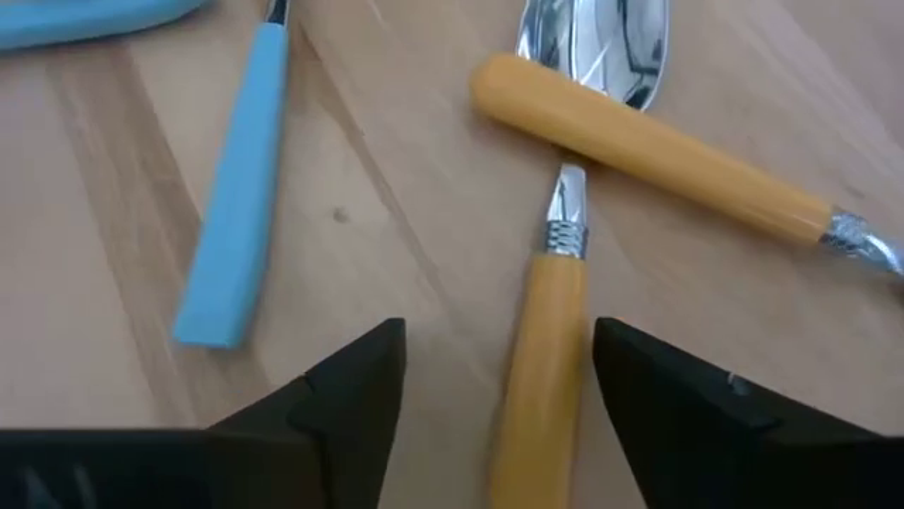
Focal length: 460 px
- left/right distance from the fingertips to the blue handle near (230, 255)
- left 0.062 m
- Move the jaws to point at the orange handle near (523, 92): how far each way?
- right 0.007 m / up 0.054 m
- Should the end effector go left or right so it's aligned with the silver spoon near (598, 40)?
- right
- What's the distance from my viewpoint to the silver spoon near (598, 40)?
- 0.122 m
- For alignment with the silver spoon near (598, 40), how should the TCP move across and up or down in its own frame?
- right 0.028 m / up 0.067 m
